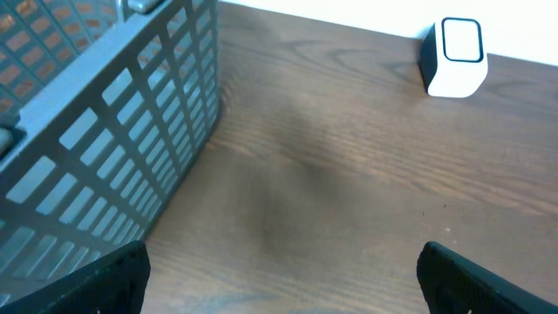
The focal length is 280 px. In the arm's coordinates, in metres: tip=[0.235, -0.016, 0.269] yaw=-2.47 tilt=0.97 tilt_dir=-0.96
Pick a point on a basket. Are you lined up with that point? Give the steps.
Basket: at (111, 131)
Where the gripper would land if lowered vertically: (258, 298)
Offset right in the picture: about -0.111 m
Offset up in the picture: about 0.092 m
Picture right, in the arm's axes = (cos(yaw), sin(yaw)) = (cos(-2.47), sin(-2.47)) = (-0.783, -0.622)
Picture up, in the arm's axes = (-sin(yaw), cos(yaw)) = (0.622, -0.783)
Move = offset right * picture right + offset up * picture up = -0.111 * (-0.783, -0.622) + 0.092 * (0.622, -0.783) = (0.144, -0.003) m
Target = tip + move = (0.235, -0.016) + (0.144, -0.003) = (0.379, -0.019) m
Length of the move = sqrt(0.144^2 + (-0.003)^2) = 0.144 m
Lined up (within 0.02 m)? 0.144 >= 0.02, so no
